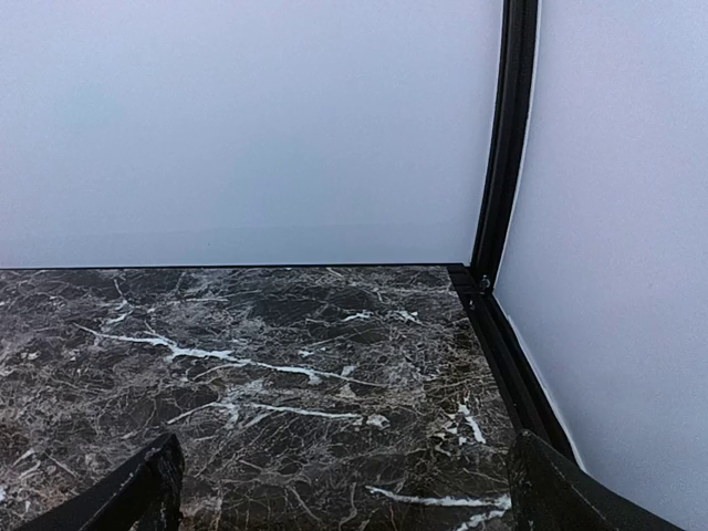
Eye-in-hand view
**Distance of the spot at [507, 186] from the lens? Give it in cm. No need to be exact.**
42

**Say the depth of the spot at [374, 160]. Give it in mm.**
425

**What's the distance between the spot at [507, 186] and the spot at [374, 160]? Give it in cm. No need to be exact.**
16

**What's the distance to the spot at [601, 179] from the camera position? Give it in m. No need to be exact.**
0.26

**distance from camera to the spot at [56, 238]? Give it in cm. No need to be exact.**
45

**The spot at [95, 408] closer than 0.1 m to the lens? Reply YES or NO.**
NO

